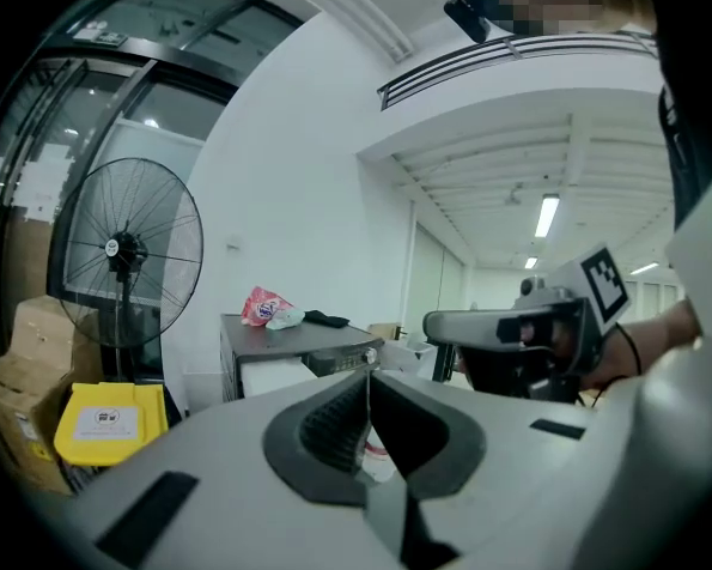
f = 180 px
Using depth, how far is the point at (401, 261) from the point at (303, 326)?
Around 69.1 in.
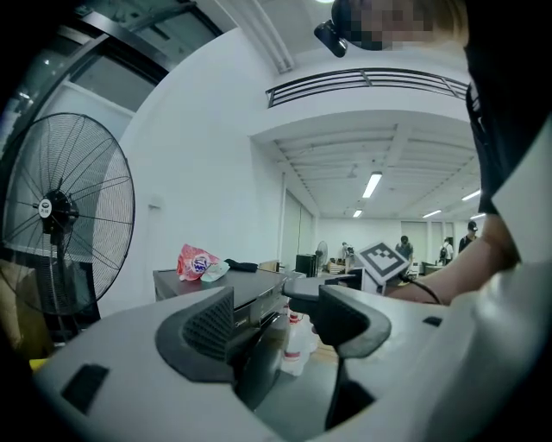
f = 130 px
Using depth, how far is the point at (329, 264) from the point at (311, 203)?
Around 92.9 in.
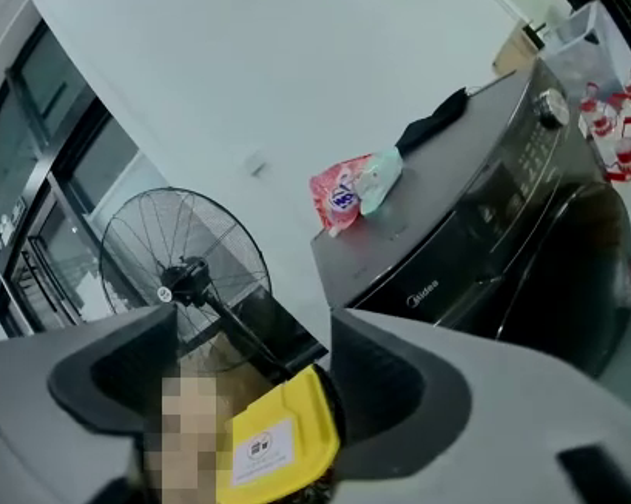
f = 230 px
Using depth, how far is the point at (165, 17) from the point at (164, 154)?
Around 34.4 in.
